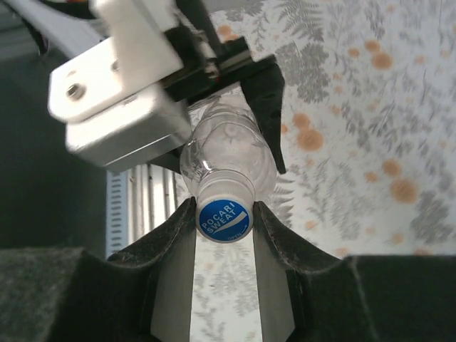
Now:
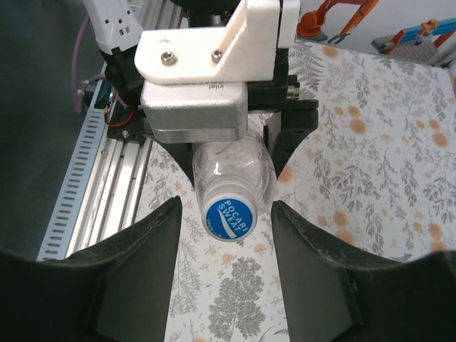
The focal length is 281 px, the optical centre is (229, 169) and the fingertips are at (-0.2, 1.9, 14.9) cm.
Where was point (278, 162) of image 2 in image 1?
[270, 132]
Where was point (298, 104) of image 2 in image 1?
[253, 68]
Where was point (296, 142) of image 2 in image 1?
[276, 106]
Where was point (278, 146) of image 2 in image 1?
[260, 117]
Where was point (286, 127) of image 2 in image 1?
[251, 97]
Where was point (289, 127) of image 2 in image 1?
[255, 96]
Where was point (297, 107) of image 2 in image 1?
[253, 72]
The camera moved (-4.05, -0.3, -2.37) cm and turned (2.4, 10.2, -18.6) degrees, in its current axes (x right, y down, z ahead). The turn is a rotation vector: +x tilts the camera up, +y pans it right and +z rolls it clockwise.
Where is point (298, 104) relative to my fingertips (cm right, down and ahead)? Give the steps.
Same point in image 1: (253, 68)
Lens distortion: small
Without the rotation = (253, 68) rotated by (-2.4, -10.2, 18.6) degrees = (232, 86)
Parallax in x = 232 − 298 = -66 px
Pixels from centre = 232 − 229 = 3 px
Depth = (focal length × move right − pixels from centre × move ahead) ÷ parallax = (281 × (-4.05) − 3 × (-2.37)) ÷ (-66) = (-1138.05 − (-7.11)) ÷ (-66) = -1130.94 ÷ (-66) = 17.1 cm
Right of the camera = (x − centre x) × depth ÷ focal length = (298 − 229) × 17.1 ÷ 281 = 4.2 cm
Down from the camera = (y − centre y) × depth ÷ focal length = (104 − 169) × 17.1 ÷ 281 = -4.0 cm
From the fingertips = (right, down, depth) − fingertips = (4.2, -4.0, 17.1) − (-0.2, 1.9, 14.9) = (4.4, -5.9, 2.2) cm
Between the fingers? no
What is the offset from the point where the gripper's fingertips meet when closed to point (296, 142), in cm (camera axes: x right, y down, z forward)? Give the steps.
Same point in image 1: (276, 106)
Lens distortion: small
Without the rotation = (276, 106) rotated by (-2.4, -10.2, 18.6) degrees = (241, 129)
Parallax in x = 241 − 296 = -55 px
Pixels from centre = 241 − 229 = 12 px
Depth = (focal length × move right − pixels from centre × move ahead) ÷ parallax = (281 × (-4.05) − 12 × (-2.37)) ÷ (-55) = (-1138.05 − (-28.44)) ÷ (-55) = -1109.61 ÷ (-55) = 20.2 cm
Right of the camera = (x − centre x) × depth ÷ focal length = (296 − 229) × 20.2 ÷ 281 = 4.8 cm
Down from the camera = (y − centre y) × depth ÷ focal length = (142 − 169) × 20.2 ÷ 281 = -1.9 cm
From the fingertips = (right, down, depth) − fingertips = (4.8, -1.9, 20.2) − (-0.2, 1.9, 14.9) = (5.0, -3.8, 5.3) cm
Between the fingers? no
